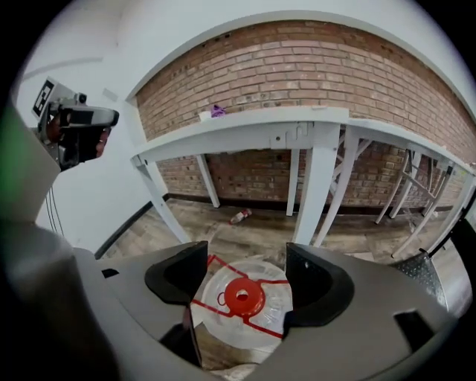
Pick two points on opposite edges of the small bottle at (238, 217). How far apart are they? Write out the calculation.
Physical size: about 20.8 cm
Edge pixels: (229, 223), (250, 210)
Apparent size = sqrt((250 - 229)^2 + (223 - 210)^2) = 25 px
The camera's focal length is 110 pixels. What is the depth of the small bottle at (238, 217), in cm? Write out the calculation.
Distance from the camera = focal length * physical size / apparent size = 110 * 20.8 / 25 = 91.5 cm
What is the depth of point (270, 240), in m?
0.749
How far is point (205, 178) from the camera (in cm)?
95.9
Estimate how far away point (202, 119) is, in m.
0.528
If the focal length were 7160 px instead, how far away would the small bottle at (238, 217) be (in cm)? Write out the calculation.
Distance from the camera = focal length * physical size / apparent size = 7160 * 20.8 / 25 = 5957.1 cm
